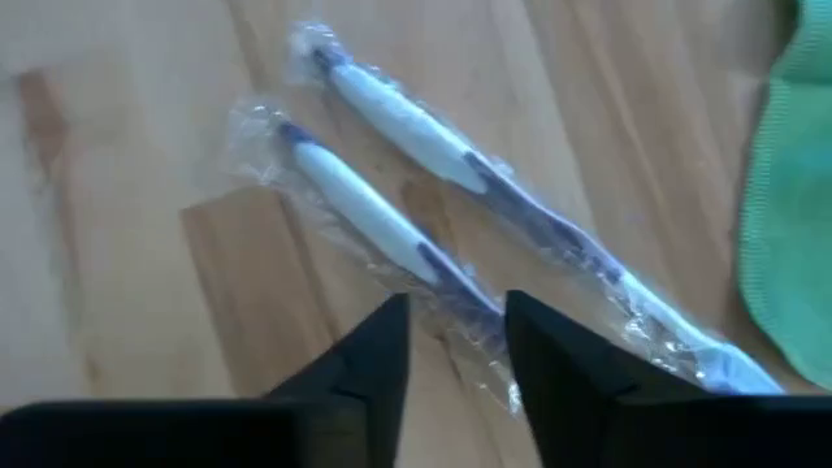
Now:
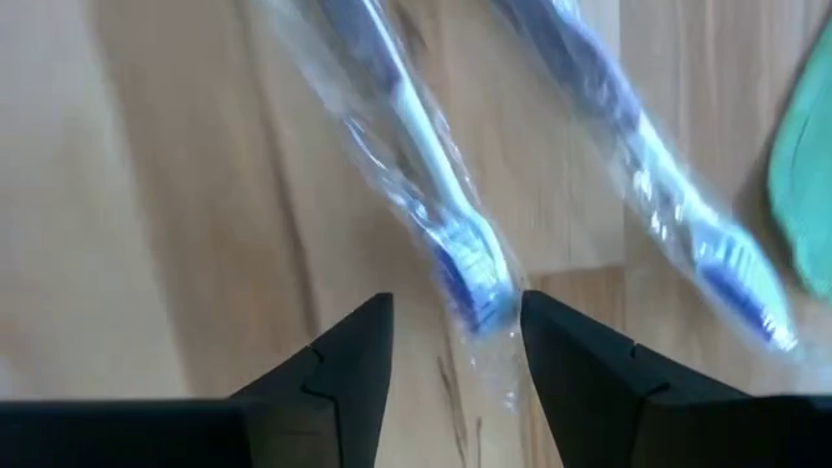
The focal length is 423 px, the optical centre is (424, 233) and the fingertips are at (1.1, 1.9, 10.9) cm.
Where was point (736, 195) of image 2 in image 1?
[721, 319]
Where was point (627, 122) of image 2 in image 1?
[611, 277]
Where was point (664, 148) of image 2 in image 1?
[649, 291]
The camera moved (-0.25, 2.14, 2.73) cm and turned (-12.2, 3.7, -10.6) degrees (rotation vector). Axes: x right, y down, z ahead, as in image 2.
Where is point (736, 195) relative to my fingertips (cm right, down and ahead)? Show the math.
Same point in image 1: (721, 319)
Lens distortion: small
Without the rotation = (721, 319) rotated by (12.2, -3.7, 10.6) degrees = (662, 273)
Shift in y = 273 - 195 = 78 px
Pixels from centre = 273 - 233 = 40 px
Depth = (focal length × move down - pixels from centre × move ahead) / shift = (423 × 2.14 - 40 × 2.73) / 78 = (905.22 - 109.2) / 78 = 796.02 / 78 = 10.2 cm
Right of the camera = (x - centre x) × depth / focal length = (736 - 424) × 10.2 / 423 = 7.5 cm
Down from the camera = (y - centre y) × depth / focal length = (195 - 233) × 10.2 / 423 = -0.9 cm
Offset = (right, down, depth) - fingertips = (7.5, -0.9, 10.2) - (1.1, 1.9, 10.9) = (6.4, -2.8, -0.7) cm
Between the fingers? no
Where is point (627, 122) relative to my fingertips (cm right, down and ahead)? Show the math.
Same point in image 1: (611, 277)
Lens distortion: small
Without the rotation = (611, 277) rotated by (12.2, -3.7, 10.6) degrees = (575, 217)
Shift in y = 217 - 122 = 95 px
Pixels from centre = 217 - 233 = -16 px
Depth = (focal length × move down - pixels from centre × move ahead) / shift = (423 × 2.14 - (-16) × 2.73) / 95 = (905.22 - (-43.68)) / 95 = 948.9 / 95 = 10.0 cm
Right of the camera = (x - centre x) × depth / focal length = (627 - 424) × 10.0 / 423 = 4.8 cm
Down from the camera = (y - centre y) × depth / focal length = (122 - 233) × 10.0 / 423 = -2.6 cm
Offset = (right, down, depth) - fingertips = (4.8, -2.6, 10.0) - (1.1, 1.9, 10.9) = (3.7, -4.5, -0.9) cm
Between the fingers? no
